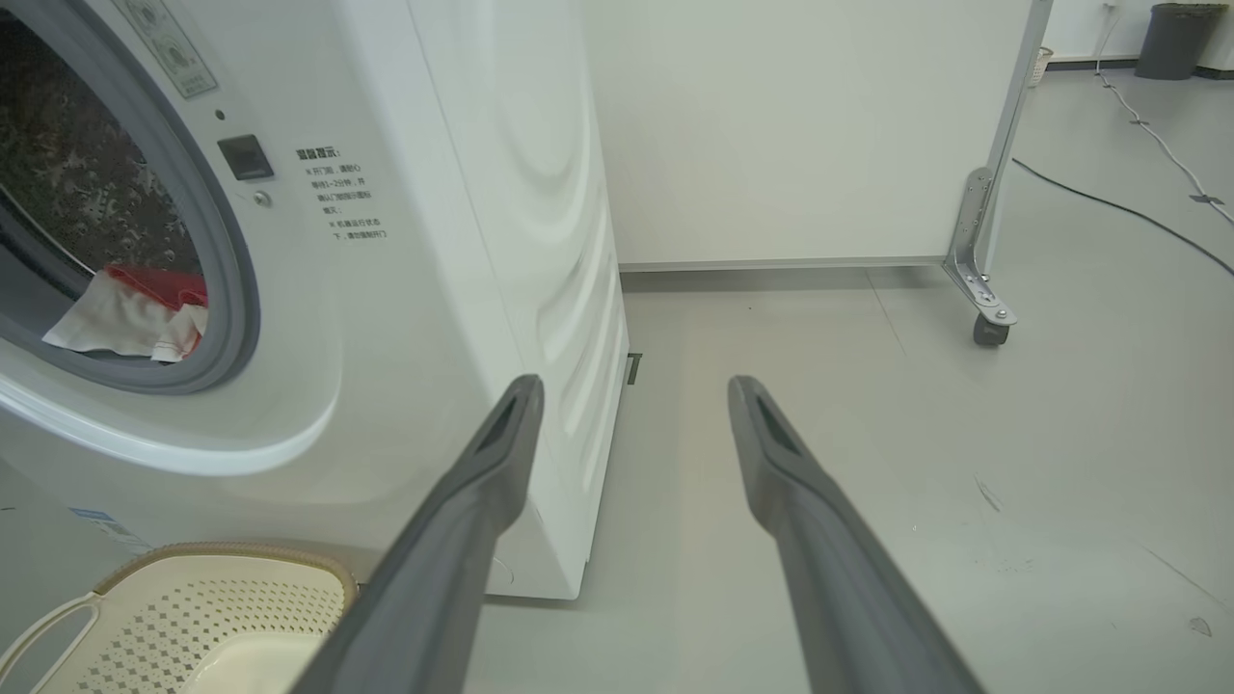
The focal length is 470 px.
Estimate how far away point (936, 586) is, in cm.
45.9
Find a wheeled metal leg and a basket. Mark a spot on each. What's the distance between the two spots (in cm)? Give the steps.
Wheeled metal leg: pixel (996, 319), depth ≈ 68.3 cm
Basket: pixel (216, 613), depth ≈ 48.9 cm
Offset in the image plane ≈ 104.9 cm
Depth offset = 68.3 - 48.9 = 19.4 cm
Straight-line distance = √(offset in the image plane² + depth offset²) = √(104.9² + 19.4²) = 106.7 cm
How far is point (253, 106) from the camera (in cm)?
20.2
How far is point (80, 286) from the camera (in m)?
0.400
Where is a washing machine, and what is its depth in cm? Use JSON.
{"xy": [323, 155], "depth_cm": 21.1}
